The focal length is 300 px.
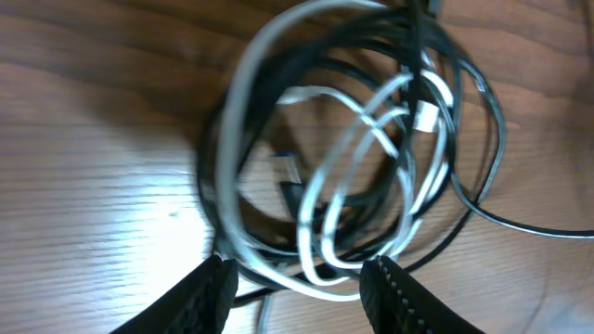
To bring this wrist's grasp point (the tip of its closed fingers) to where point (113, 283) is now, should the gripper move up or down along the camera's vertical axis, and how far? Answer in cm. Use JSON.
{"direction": "down", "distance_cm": 1.8}

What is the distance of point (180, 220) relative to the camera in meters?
0.133

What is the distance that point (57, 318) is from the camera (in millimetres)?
130

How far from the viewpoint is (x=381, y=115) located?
14.5 cm

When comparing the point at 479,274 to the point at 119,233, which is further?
the point at 479,274

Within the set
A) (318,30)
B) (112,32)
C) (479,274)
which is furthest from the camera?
(479,274)

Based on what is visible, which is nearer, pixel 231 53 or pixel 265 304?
pixel 231 53

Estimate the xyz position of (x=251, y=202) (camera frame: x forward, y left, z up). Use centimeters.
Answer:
(14.2, 2.2, -1.7)

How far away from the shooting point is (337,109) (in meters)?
0.141

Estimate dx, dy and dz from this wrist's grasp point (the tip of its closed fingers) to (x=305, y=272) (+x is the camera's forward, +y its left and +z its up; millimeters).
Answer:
(53, -4, -18)

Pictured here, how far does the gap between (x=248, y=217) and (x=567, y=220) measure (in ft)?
0.879

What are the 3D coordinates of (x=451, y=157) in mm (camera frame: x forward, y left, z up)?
(165, -84, 6)

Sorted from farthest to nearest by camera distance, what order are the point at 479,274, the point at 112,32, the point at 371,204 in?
1. the point at 479,274
2. the point at 371,204
3. the point at 112,32

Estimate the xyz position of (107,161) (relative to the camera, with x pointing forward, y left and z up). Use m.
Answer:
(0.115, 0.074, 0.002)

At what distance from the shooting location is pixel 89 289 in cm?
13.0

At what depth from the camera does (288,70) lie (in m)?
0.116

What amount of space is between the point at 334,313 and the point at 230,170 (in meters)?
0.125

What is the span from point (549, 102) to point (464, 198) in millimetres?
83

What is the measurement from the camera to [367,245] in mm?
174

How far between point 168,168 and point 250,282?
0.243 feet

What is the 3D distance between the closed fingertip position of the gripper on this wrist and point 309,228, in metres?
0.047

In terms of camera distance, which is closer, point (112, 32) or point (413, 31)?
point (112, 32)

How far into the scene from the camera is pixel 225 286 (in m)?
0.096

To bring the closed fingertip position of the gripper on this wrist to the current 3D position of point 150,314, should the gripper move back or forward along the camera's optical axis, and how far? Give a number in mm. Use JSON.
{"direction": "back", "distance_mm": 35}

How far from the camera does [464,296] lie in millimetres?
234

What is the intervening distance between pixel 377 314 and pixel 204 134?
9.1 centimetres

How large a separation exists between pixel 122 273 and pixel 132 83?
0.272 ft
